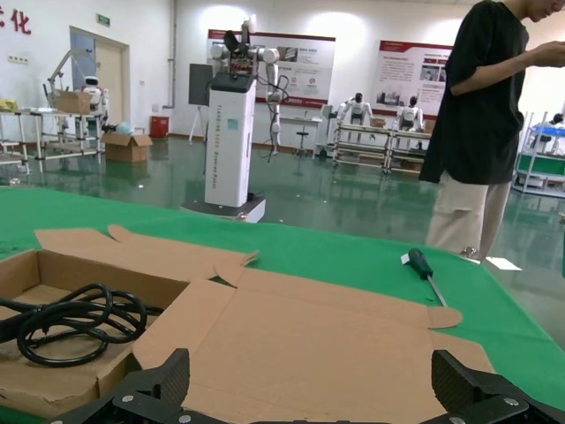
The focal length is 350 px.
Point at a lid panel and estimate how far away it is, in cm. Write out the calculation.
Pixel: (309, 336)
Endpoints: (134, 347), (480, 347)
Apparent span = 480 − 134 = 346 px
Physical span ≈ 34.5 cm
Distance from the camera = focal length × physical span ÷ apparent span = 350 × 34.5 ÷ 346 = 34.9 cm
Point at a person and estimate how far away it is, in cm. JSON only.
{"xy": [494, 124], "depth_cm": 129.2}
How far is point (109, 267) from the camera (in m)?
0.458
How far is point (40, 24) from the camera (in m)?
4.577
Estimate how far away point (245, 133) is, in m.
2.472
